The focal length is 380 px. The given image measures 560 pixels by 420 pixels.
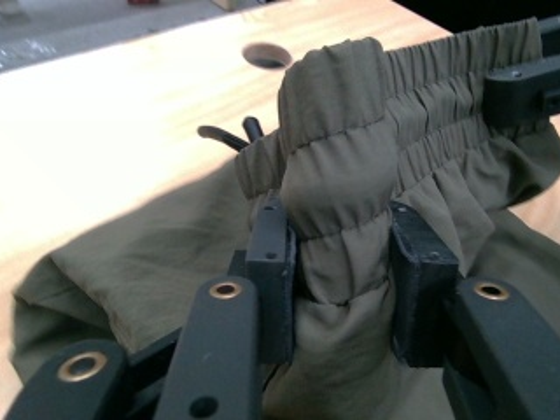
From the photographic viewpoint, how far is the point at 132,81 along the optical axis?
0.321 metres

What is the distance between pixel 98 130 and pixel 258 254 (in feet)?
0.808

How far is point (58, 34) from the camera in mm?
1443

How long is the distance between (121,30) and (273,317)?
174.2cm

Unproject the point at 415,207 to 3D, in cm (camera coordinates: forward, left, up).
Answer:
(14.1, -5.1, 0.1)

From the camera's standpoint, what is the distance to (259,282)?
0.258 ft

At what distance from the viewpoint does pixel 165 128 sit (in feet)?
0.958

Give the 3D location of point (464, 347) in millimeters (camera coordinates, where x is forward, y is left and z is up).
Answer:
(66, -33, -25)

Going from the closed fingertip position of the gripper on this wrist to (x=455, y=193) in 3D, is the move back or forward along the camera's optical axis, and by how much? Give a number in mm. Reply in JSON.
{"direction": "forward", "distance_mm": 44}

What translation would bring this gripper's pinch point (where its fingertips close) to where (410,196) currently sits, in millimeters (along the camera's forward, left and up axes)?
(31, -34, 13)

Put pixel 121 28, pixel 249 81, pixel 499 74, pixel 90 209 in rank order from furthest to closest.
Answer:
pixel 121 28
pixel 249 81
pixel 90 209
pixel 499 74

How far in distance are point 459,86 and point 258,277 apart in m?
0.135

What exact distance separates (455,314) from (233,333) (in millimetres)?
41

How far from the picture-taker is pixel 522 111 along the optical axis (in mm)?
151

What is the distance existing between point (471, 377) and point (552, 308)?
22.6cm

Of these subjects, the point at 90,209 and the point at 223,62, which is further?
the point at 223,62

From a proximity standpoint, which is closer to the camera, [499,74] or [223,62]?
[499,74]

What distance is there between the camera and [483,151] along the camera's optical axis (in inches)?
6.39

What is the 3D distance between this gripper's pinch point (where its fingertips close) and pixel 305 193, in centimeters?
3.2

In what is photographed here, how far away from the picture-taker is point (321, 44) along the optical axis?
0.406m

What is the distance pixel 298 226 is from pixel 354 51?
0.137 feet

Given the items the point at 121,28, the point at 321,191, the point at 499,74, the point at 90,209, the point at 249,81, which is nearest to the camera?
the point at 321,191

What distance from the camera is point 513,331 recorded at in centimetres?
5.8

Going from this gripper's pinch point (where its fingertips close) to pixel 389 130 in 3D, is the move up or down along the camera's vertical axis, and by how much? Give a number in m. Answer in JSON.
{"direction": "up", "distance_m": 0.027}

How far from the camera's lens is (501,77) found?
14.6 centimetres

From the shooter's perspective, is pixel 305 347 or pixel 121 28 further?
pixel 121 28

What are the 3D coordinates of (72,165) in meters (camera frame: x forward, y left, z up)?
(0.258, 0.137, 0.029)
